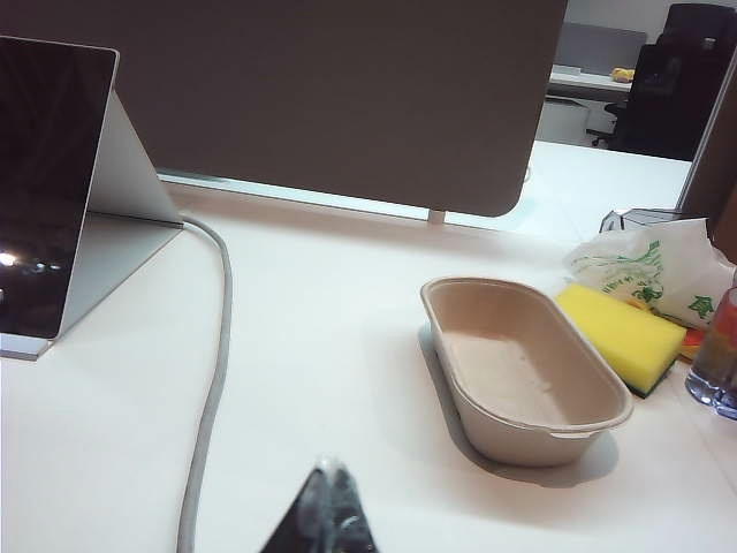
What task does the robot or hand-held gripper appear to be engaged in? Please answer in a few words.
Tabletop object manipulation, possibly involving the container
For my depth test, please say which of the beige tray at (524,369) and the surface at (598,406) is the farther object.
Probably the beige tray at (524,369).
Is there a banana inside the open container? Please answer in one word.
No
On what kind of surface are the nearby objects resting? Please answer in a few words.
A white desk
